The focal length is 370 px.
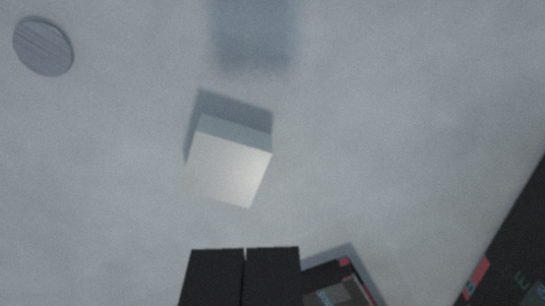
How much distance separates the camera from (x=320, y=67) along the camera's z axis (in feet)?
0.447

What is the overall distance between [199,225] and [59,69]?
0.291 feet

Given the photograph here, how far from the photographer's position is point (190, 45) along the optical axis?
5.18 inches

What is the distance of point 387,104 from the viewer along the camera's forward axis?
14.4cm

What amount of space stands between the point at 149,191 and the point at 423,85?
0.124 m

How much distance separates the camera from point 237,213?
0.174 metres

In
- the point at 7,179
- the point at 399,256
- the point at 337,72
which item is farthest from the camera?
the point at 399,256

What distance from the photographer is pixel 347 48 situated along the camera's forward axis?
0.435 feet

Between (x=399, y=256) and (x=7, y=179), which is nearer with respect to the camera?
(x=7, y=179)

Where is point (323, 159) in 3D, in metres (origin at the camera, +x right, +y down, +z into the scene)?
(0.022, 0.003, 0.158)

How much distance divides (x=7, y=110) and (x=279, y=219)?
121 millimetres

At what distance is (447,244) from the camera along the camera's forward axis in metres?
0.186

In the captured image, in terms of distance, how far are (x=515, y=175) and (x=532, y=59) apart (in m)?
0.054

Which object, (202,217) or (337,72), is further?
(202,217)

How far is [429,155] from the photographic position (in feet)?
0.516

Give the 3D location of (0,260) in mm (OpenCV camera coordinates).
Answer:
(-139, 55, 189)

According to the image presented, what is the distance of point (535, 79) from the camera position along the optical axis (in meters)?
0.140
